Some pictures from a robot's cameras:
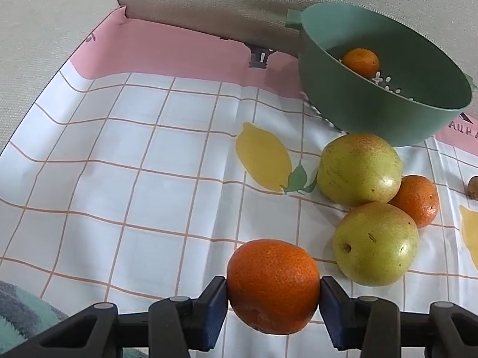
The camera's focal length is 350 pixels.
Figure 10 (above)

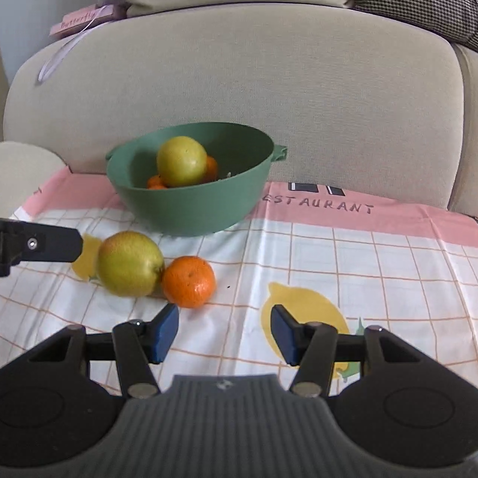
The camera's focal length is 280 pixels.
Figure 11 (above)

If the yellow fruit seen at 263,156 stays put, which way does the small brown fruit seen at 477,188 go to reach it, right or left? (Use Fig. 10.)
Left.
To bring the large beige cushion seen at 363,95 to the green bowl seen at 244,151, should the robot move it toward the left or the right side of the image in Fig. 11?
Left.
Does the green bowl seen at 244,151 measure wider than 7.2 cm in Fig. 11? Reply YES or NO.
YES.
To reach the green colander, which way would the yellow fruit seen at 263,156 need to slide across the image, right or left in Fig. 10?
Right.
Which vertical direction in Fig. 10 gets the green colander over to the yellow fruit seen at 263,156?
Down.
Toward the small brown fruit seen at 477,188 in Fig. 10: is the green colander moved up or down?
Down.
